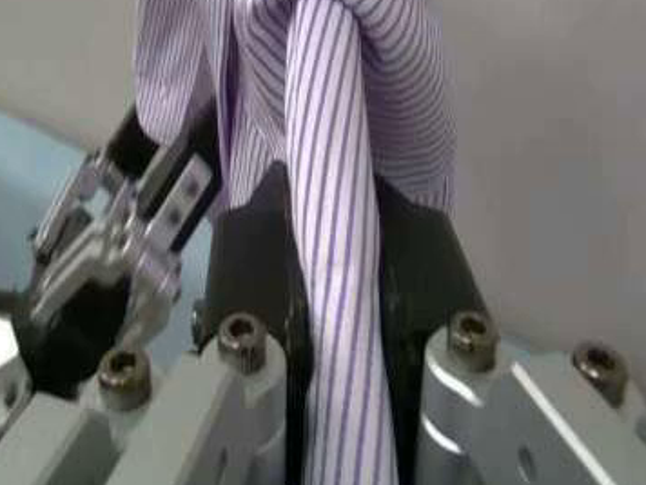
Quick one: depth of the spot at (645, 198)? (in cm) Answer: About 55cm from the camera.
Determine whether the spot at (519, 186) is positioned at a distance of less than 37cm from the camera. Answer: No.
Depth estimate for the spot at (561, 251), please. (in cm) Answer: Estimated at 62cm.
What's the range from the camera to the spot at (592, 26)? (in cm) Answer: The depth is 50cm.
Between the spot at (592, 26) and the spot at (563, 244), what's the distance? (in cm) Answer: Somewhere around 18cm.
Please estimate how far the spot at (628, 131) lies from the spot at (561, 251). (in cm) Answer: roughly 12cm
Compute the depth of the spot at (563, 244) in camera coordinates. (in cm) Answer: It's about 61cm away.
